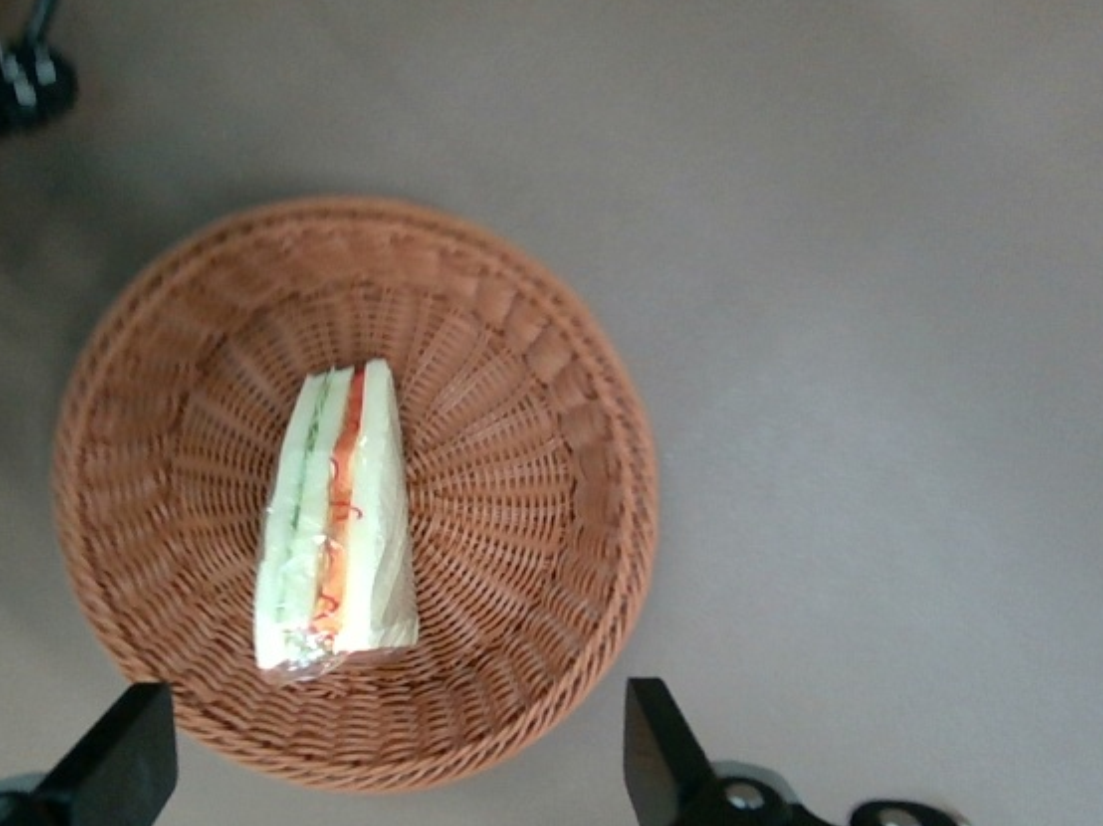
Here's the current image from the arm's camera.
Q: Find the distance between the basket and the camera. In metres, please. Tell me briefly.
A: 0.416 m or so.
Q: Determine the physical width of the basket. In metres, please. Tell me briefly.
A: Looks like 0.292 m.
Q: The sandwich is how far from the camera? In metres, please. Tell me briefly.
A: Roughly 0.335 m.
